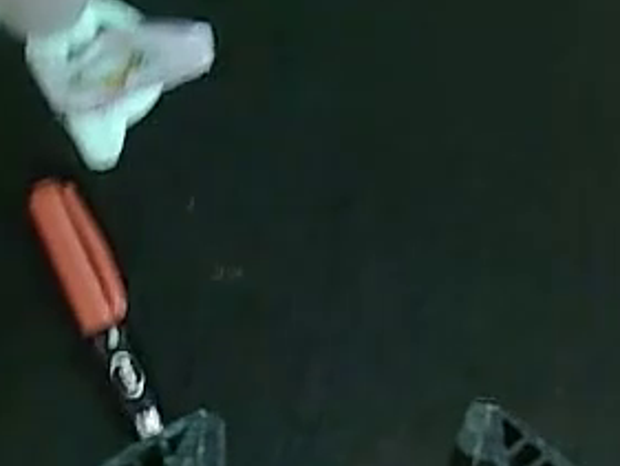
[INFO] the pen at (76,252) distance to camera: 0.282 m.
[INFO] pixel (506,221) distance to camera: 0.317 m.
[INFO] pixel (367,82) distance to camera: 0.310 m.
